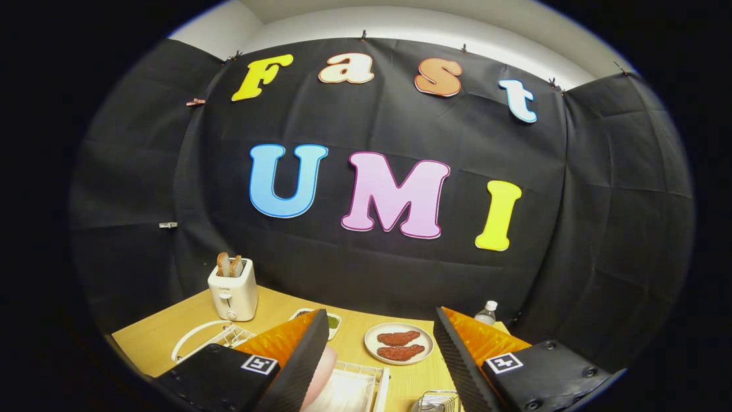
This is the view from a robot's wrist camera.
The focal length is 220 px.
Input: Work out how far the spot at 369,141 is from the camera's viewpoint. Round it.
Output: around 0.73 m
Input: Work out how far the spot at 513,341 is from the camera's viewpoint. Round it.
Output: around 0.07 m
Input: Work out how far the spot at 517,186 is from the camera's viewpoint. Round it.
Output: around 0.70 m
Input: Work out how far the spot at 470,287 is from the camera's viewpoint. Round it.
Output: around 0.72 m
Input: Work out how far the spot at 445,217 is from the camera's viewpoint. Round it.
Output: around 0.73 m
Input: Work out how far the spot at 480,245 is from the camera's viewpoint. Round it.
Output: around 0.72 m
